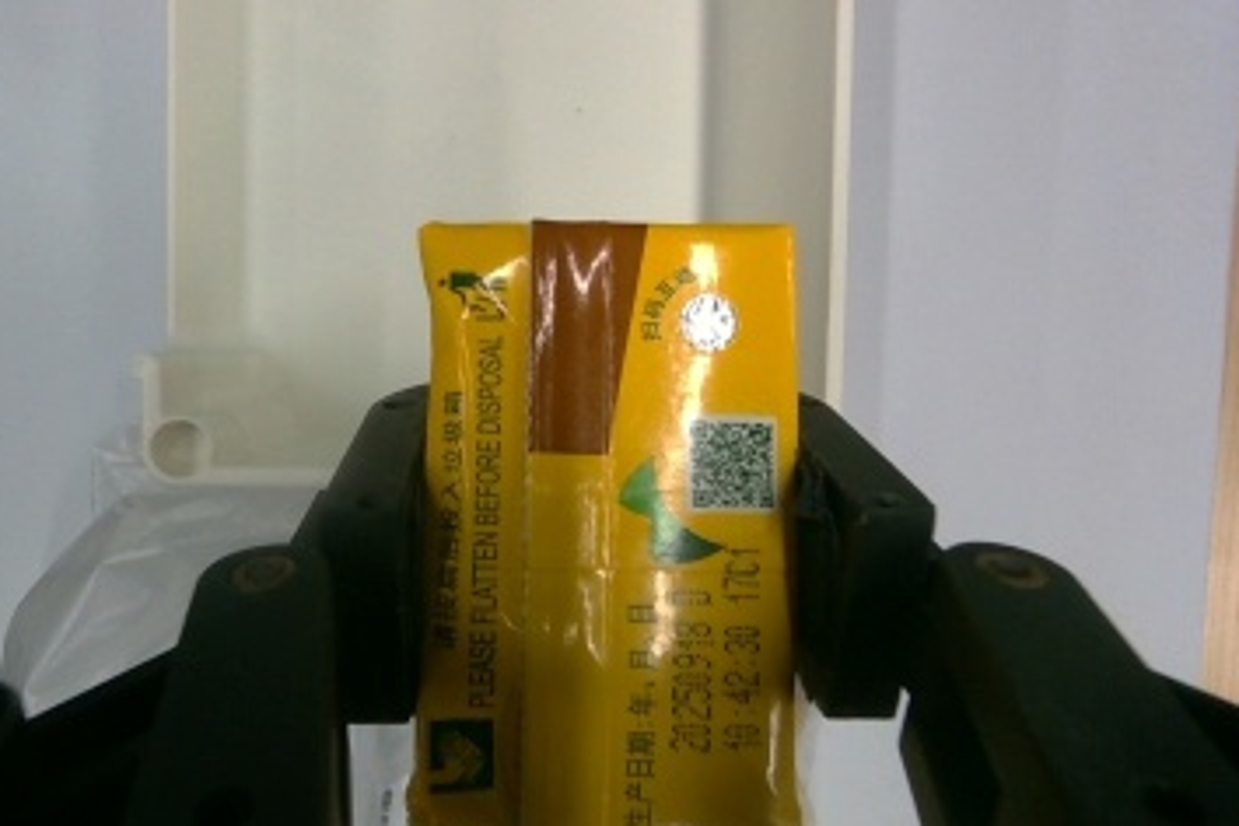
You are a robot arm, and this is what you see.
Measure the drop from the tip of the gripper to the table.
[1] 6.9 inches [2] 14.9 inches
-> 1
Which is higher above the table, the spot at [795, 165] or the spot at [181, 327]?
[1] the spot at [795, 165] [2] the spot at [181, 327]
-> 1
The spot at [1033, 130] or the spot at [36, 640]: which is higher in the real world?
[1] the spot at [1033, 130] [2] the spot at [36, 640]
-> 2
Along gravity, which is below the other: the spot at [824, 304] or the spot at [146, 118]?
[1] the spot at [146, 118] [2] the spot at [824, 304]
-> 1
